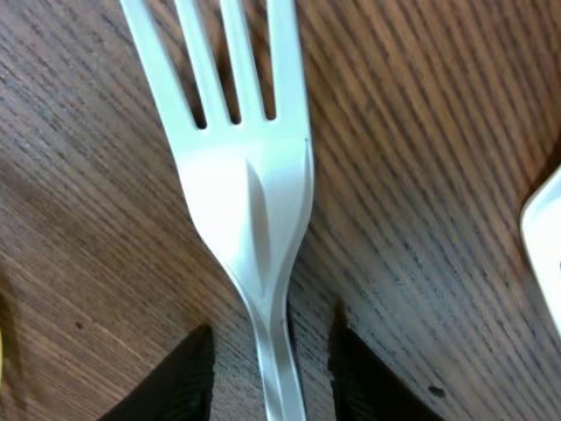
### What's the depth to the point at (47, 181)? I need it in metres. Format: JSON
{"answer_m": 0.079}

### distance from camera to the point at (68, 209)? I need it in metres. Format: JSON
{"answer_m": 0.082}

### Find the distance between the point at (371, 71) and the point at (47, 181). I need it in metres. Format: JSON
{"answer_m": 0.070}

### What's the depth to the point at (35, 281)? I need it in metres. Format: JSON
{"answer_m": 0.089}

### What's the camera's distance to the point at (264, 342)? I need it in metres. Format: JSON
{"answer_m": 0.098}

